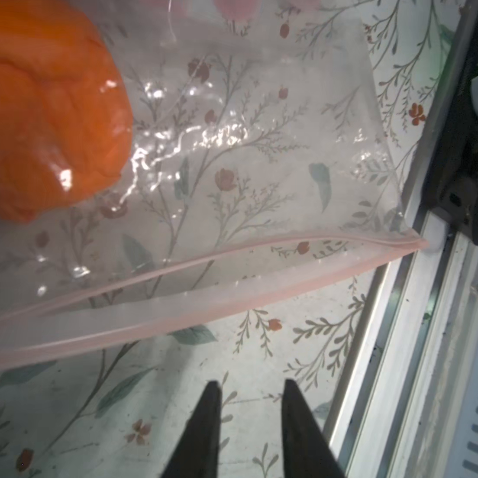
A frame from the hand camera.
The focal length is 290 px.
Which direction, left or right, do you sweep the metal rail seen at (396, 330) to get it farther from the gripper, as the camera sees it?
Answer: Right
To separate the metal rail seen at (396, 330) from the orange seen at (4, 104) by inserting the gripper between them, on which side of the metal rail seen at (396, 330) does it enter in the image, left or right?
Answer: Left
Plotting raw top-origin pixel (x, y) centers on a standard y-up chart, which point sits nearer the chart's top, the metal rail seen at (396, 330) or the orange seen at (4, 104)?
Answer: The metal rail
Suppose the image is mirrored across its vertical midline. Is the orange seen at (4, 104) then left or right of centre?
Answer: Right
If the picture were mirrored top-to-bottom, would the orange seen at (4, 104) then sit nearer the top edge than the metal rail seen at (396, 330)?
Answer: No
